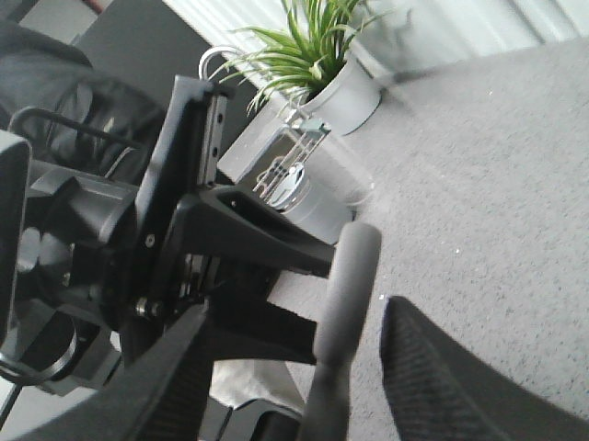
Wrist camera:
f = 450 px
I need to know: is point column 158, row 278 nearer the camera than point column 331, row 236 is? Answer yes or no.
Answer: Yes
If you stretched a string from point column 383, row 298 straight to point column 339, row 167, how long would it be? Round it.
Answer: 0.48 metres
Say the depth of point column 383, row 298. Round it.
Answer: 0.59 metres
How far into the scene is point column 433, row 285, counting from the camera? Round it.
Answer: 0.53 metres
